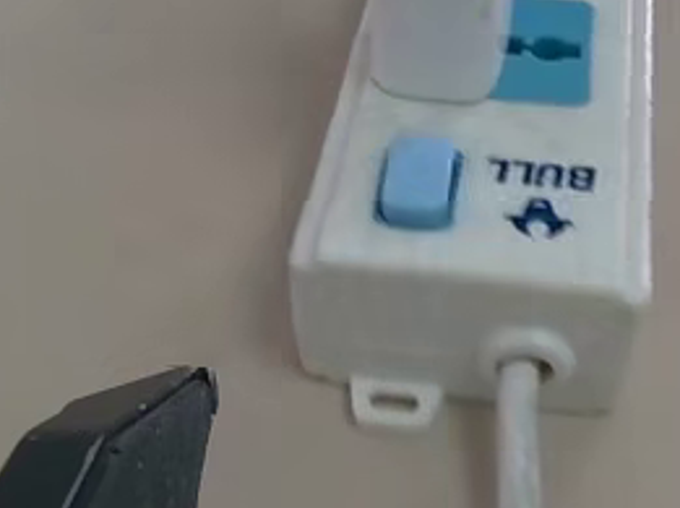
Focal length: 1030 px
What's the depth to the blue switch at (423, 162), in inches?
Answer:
Maybe 6.5in.
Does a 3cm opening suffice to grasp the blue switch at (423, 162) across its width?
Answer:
Yes
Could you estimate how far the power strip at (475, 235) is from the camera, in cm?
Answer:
The depth is 16.0cm.
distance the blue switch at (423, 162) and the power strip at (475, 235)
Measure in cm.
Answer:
Just about 1.6cm.
